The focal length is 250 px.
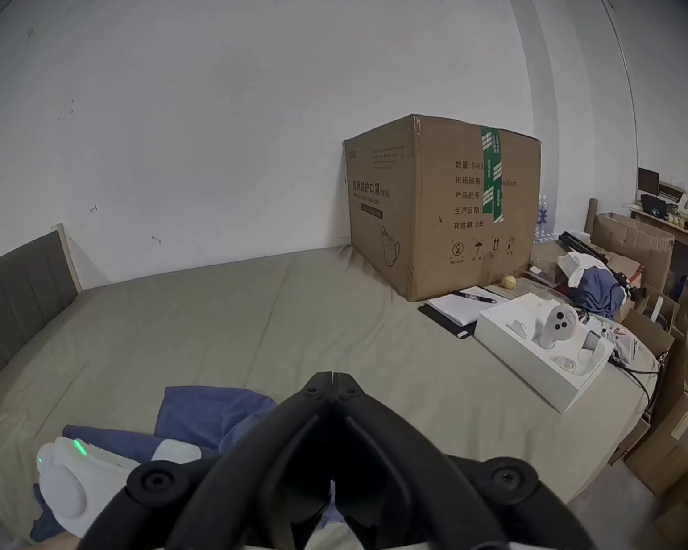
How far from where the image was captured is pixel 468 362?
0.458m

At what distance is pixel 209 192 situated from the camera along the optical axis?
0.967 metres

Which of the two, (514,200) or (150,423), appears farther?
(514,200)

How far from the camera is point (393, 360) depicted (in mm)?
485

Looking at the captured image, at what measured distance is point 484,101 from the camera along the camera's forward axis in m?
1.128

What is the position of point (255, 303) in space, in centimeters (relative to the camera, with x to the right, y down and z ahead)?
(-26.1, 8.6, 71.9)

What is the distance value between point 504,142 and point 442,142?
244mm

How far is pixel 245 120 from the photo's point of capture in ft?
2.941

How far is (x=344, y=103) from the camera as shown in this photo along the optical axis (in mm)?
980

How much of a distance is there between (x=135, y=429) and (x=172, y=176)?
100.4 cm

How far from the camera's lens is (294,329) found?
23.46 inches

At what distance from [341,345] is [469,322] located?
305mm

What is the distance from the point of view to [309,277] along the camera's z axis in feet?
2.884

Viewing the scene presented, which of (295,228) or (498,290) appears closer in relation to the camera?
(498,290)

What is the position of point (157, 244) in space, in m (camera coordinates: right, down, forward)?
(-0.867, -0.141, 0.966)

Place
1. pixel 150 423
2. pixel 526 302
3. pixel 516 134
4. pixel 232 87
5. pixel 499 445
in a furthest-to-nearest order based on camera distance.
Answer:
pixel 232 87 > pixel 516 134 > pixel 526 302 > pixel 150 423 > pixel 499 445

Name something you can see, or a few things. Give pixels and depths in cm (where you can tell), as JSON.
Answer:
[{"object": "open white packaging tray", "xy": [541, 343], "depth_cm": 38.5}, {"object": "cluttered desk", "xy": [681, 215]}]

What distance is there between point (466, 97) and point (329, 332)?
1.444 meters
